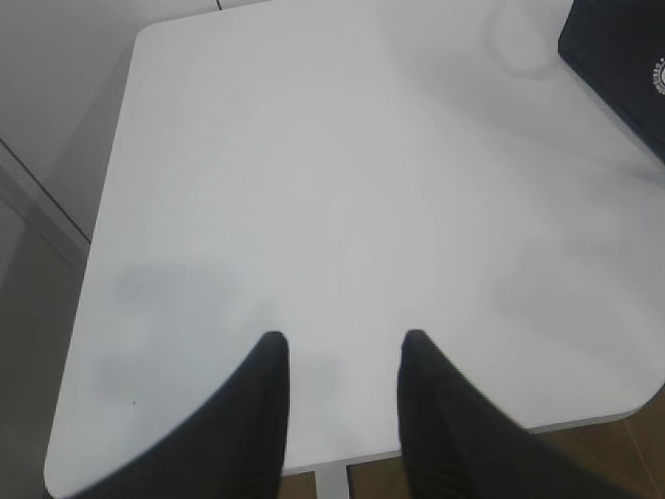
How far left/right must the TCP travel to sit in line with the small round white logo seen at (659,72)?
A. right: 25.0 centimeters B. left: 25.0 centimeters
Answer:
A
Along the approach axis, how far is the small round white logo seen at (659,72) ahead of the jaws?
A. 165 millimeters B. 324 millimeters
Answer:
B
